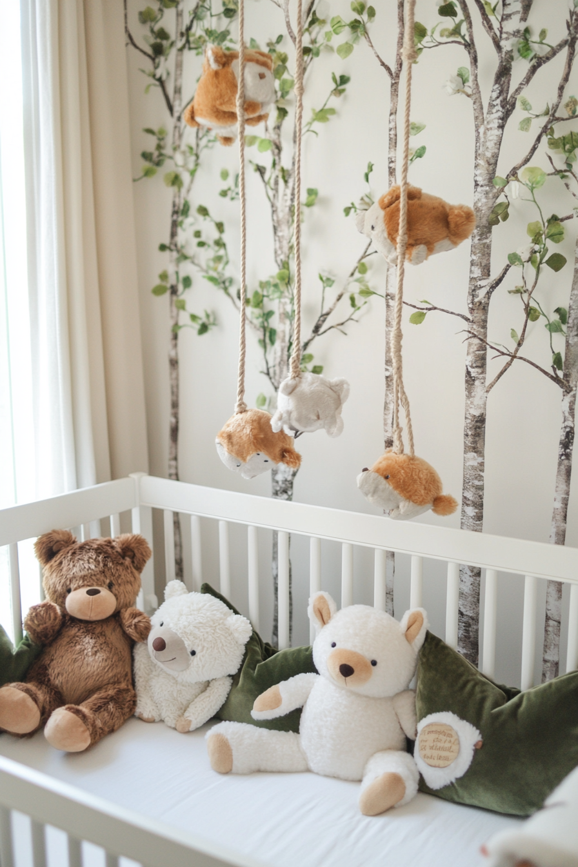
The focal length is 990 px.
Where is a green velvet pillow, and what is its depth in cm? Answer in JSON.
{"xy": [262, 678], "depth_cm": 160.7}
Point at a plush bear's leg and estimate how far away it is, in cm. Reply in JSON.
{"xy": [253, 749], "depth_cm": 150.6}
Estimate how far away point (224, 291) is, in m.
1.96
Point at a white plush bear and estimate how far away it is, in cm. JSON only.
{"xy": [340, 708], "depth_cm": 148.8}
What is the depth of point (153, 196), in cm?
203.8
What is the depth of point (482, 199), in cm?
162.5
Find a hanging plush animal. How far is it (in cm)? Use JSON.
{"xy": [420, 224], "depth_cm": 137.2}
